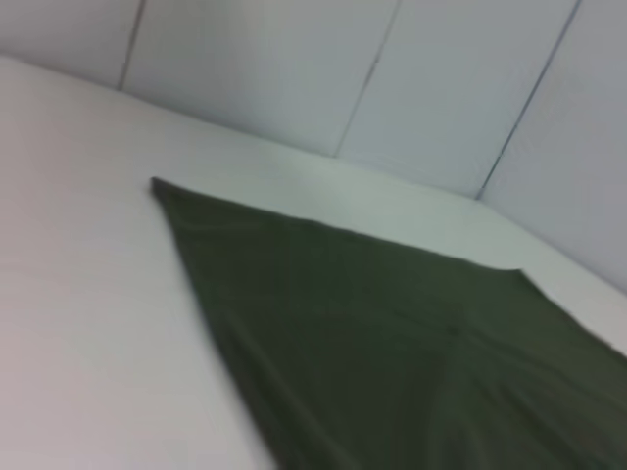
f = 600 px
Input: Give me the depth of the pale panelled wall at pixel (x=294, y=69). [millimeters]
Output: Roughly 995 millimeters from the viewpoint.
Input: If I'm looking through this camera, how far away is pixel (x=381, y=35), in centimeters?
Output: 103.9 centimeters from the camera.
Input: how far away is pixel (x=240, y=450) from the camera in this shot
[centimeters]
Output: It's about 29.3 centimeters away.
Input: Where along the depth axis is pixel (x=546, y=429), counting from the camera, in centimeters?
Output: Looks like 44.1 centimeters.
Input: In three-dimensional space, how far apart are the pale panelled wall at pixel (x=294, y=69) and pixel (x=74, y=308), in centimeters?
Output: The distance is about 73.2 centimeters.
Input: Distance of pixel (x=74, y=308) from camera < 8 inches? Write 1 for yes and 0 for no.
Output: 0
